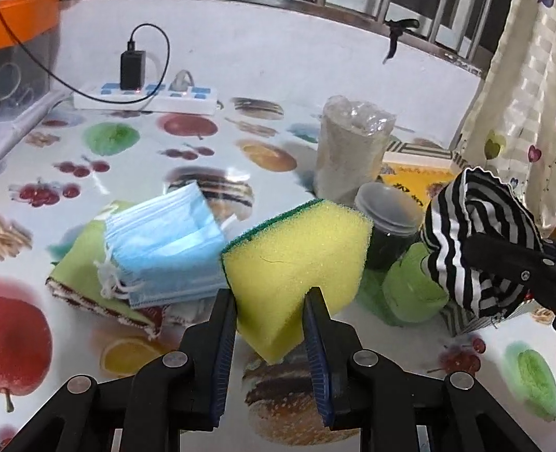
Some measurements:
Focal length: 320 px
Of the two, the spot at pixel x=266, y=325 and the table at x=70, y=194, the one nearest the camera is the spot at pixel x=266, y=325.
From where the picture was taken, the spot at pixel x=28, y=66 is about 16 inches away.
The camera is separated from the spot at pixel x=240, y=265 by 4 inches.
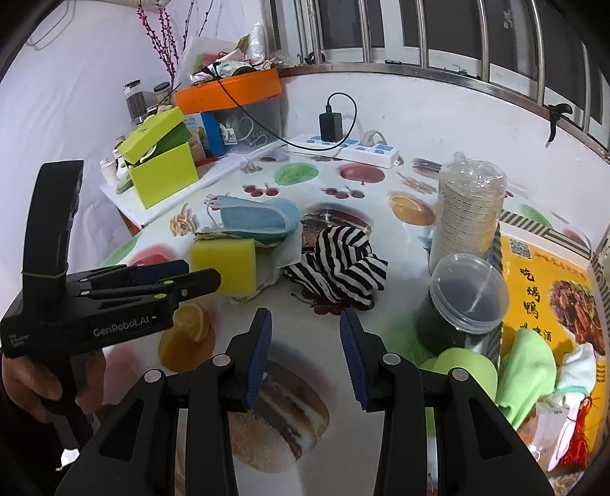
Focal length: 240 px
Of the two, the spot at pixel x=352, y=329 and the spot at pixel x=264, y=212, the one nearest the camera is the spot at pixel x=352, y=329.
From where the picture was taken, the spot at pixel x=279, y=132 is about 25 inches away.
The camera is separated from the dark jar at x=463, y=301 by 5 inches.
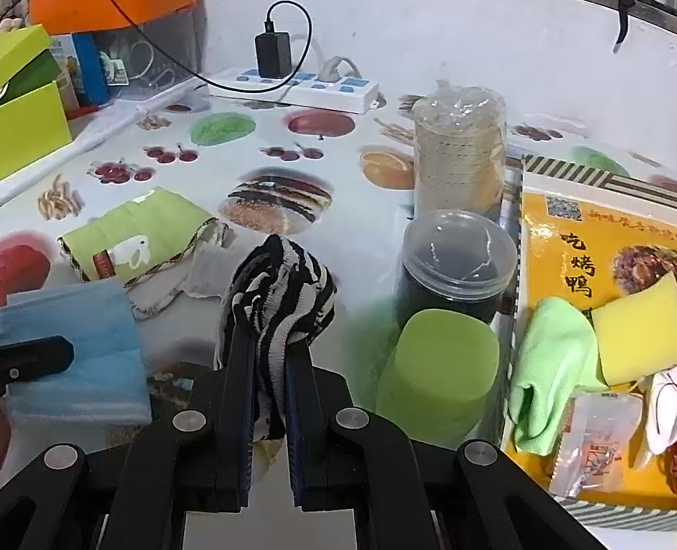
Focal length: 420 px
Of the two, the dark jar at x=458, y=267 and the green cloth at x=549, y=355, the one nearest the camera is the green cloth.
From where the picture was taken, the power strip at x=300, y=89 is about 21 inches away.
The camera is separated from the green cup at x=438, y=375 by 7 inches.
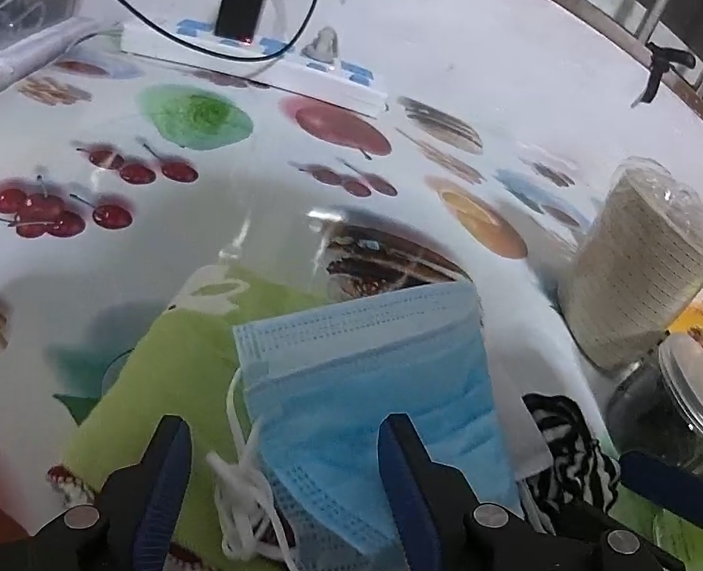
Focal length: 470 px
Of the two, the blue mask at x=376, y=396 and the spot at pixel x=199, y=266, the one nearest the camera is the blue mask at x=376, y=396.
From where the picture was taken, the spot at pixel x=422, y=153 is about 16 inches away.
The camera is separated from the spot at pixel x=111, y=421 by 4 inches.
